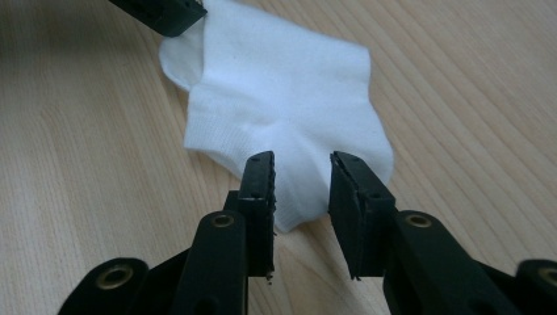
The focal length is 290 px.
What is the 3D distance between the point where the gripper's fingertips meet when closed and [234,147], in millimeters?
28

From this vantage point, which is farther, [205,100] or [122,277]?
[205,100]

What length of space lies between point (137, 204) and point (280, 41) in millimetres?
98

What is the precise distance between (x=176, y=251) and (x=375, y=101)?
11.9cm

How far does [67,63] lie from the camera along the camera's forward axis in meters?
0.157

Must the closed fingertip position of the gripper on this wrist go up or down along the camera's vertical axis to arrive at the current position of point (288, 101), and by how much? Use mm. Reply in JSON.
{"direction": "up", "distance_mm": 31}

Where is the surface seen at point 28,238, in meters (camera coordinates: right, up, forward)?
(-0.108, -0.035, 0.122)

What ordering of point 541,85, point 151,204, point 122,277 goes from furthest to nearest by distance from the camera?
point 541,85 → point 151,204 → point 122,277

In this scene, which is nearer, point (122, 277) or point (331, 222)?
point (122, 277)

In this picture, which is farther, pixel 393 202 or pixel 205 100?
pixel 205 100

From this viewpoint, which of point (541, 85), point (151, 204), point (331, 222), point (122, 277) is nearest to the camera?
point (122, 277)

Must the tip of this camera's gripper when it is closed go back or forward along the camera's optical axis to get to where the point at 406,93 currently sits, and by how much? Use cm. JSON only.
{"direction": "forward", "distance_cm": 3.7}

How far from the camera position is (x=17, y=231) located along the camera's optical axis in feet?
0.404

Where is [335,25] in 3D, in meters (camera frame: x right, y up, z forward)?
(0.034, 0.077, 0.167)

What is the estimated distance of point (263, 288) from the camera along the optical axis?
0.115 meters

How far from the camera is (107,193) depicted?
13.0cm

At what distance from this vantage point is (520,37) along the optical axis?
0.164 meters

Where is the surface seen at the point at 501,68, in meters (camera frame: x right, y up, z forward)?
(0.122, 0.049, 0.155)

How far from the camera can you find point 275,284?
0.115 meters

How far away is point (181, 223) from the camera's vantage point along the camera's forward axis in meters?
0.125

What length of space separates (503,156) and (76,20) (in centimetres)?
24.5

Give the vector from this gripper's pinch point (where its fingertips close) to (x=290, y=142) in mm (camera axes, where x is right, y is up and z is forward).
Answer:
(-4, 12, 2)

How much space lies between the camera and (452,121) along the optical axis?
0.143 metres

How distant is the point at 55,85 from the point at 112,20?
0.051 meters

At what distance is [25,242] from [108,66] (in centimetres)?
9.4

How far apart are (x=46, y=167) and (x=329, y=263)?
0.451ft

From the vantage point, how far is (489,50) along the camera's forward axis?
16.0 cm
